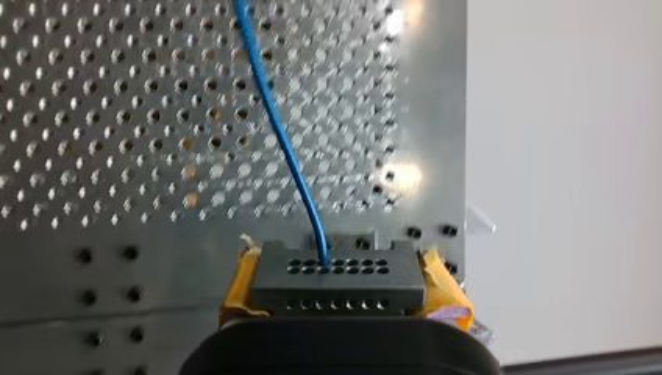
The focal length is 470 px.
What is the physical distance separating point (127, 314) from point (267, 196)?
13.3cm

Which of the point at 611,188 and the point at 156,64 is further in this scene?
the point at 611,188

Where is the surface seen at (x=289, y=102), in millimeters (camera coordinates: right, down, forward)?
(-32, -72, 344)

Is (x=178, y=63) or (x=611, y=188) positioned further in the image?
(x=611, y=188)

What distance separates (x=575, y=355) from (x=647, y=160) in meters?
0.19

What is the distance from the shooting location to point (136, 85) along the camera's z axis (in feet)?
1.07

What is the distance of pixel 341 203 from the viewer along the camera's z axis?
359 mm

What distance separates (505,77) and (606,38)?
9.7 cm

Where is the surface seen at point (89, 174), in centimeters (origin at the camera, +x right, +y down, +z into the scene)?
(-16.9, -1.8, 32.9)

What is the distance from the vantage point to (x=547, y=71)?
39.1cm

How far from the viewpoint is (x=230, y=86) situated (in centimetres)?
33.6

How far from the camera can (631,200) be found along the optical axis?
42.2cm

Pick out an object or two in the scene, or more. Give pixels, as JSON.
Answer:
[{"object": "cable", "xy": [283, 141]}, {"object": "connector", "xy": [339, 277]}]

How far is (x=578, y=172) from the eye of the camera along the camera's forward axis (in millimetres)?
409

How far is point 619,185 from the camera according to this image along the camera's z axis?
41.8cm

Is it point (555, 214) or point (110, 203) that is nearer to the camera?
point (110, 203)

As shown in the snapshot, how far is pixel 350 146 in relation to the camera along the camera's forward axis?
355 mm

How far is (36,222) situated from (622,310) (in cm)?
49.5
